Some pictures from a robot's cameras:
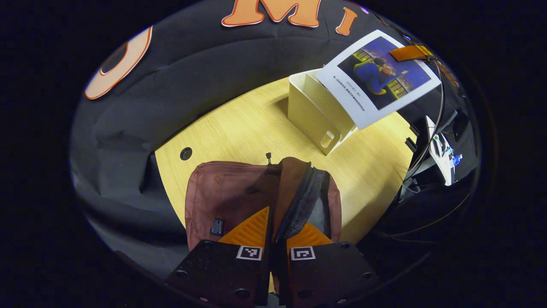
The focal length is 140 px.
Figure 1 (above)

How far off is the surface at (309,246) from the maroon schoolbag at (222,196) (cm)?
about 26.3 cm
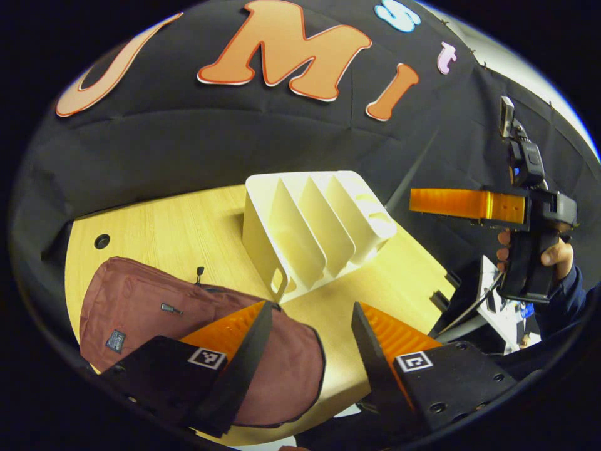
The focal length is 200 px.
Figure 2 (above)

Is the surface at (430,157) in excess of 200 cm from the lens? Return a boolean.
false
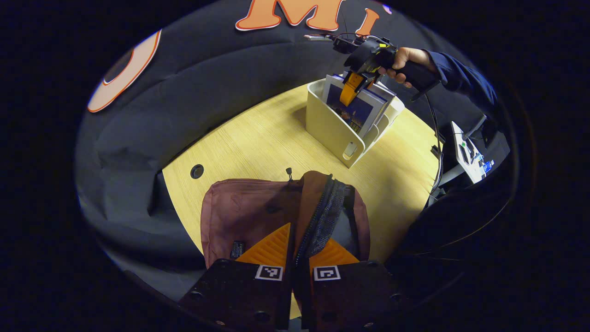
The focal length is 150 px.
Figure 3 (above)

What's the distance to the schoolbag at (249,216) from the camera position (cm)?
about 28.6 cm
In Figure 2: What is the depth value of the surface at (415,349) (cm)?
about 6.6 cm
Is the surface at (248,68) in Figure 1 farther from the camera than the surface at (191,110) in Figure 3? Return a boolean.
true
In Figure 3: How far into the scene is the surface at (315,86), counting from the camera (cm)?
about 35.6 cm
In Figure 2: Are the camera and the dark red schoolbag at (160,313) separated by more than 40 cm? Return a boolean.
false
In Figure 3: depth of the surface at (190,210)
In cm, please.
about 35.6 cm
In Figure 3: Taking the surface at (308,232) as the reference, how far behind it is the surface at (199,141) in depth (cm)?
about 35.9 cm
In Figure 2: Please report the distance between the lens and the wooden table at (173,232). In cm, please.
about 43.9 cm
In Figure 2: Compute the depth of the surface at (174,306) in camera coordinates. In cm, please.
about 26.0 cm
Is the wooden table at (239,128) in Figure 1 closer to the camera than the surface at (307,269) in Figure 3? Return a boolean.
false
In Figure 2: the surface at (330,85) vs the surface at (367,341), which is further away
the surface at (330,85)
